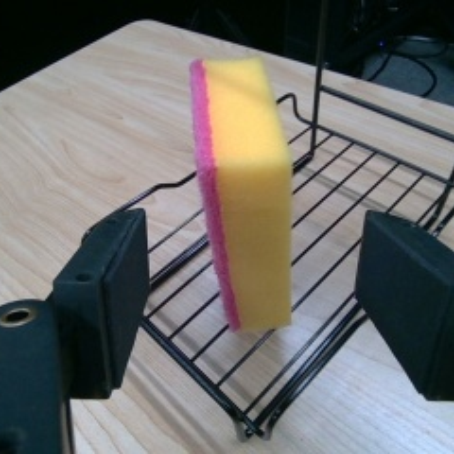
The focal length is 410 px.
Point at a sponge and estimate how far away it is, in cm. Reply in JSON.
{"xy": [243, 146], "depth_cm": 12.7}
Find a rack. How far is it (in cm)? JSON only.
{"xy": [252, 369], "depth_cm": 22.7}
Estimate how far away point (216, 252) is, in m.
0.15
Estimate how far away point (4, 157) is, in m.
0.39
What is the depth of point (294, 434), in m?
0.20
